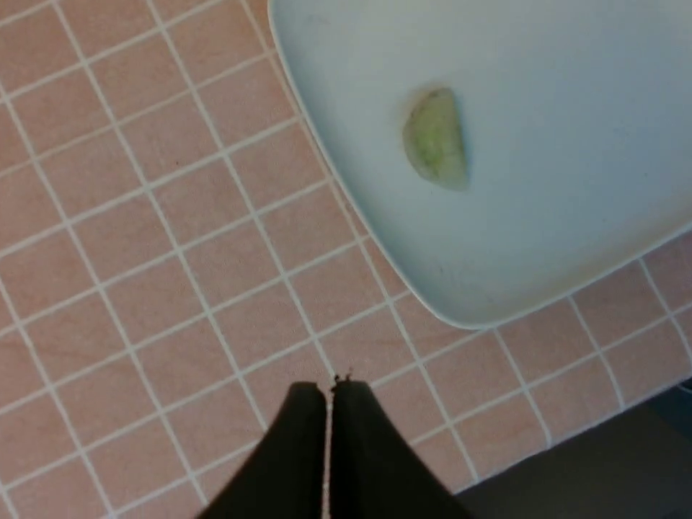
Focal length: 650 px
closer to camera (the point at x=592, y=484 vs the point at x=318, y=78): The point at x=318, y=78
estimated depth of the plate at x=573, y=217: 15.0 inches
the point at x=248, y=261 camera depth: 14.3 inches
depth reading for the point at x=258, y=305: 14.3 inches
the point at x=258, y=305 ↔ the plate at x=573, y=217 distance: 7.3 inches
